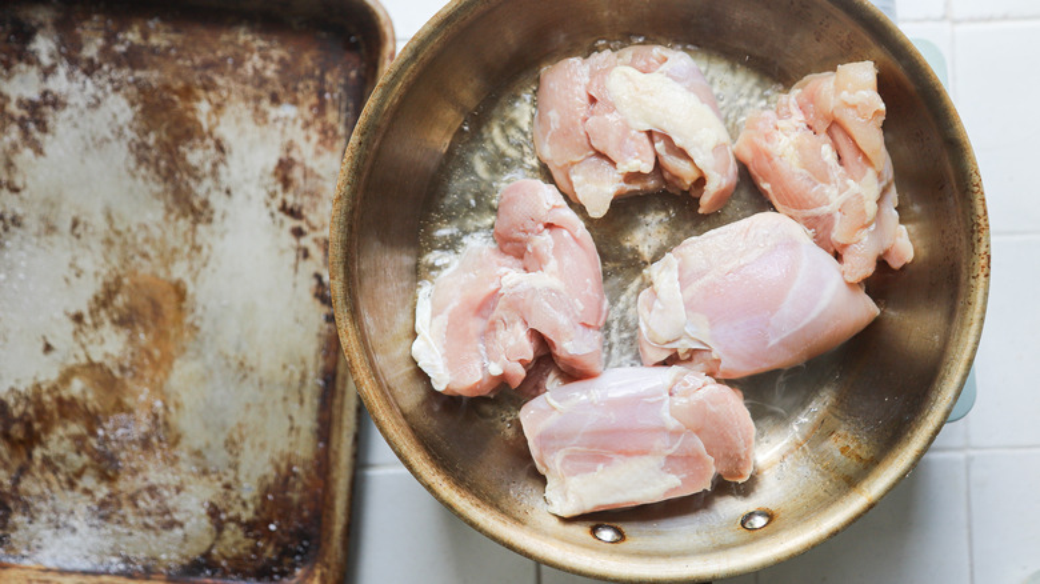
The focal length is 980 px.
Q: Grasp planning: width of the pale pink chicken meat seen at (747, 300)?
A: approximately 6.6 centimeters
Q: What's the span of the pale pink chicken meat seen at (747, 300) along its longest direction?
A: approximately 9.7 centimeters
